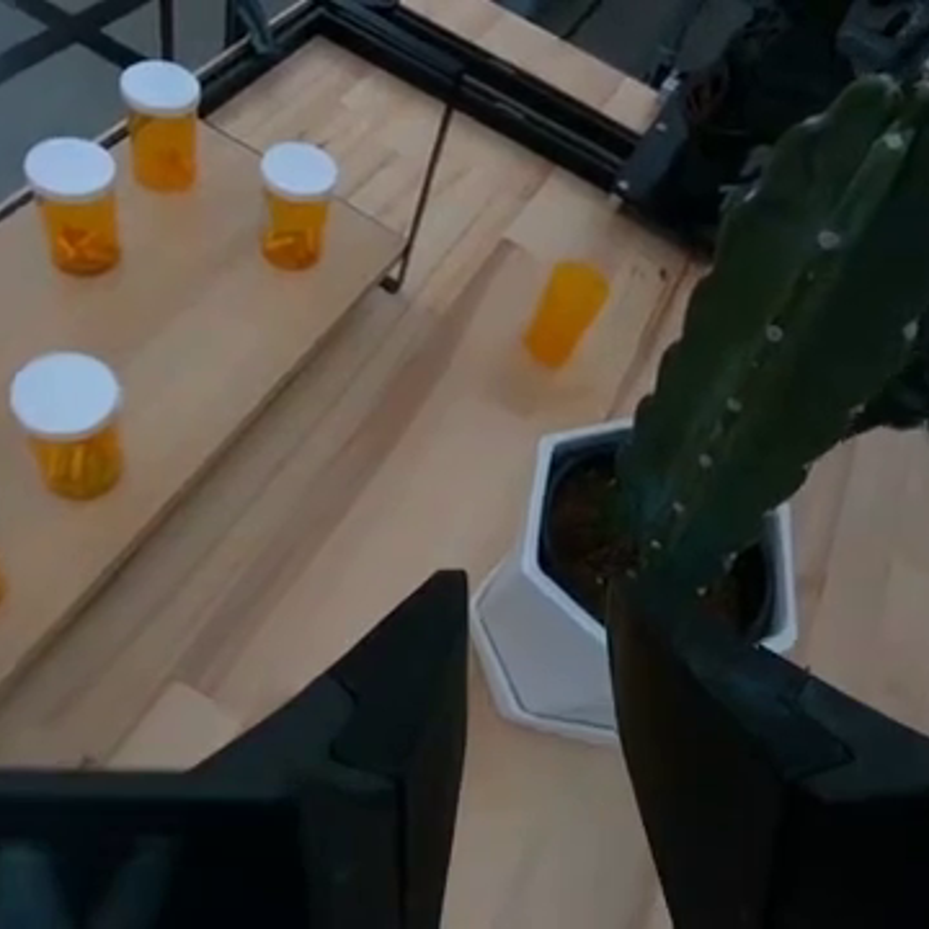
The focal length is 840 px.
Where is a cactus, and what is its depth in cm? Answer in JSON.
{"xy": [816, 292], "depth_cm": 24.1}
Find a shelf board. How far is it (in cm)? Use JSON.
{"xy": [207, 323], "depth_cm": 49.7}
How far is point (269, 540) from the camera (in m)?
0.483
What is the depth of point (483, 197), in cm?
69.1
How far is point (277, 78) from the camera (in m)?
0.700
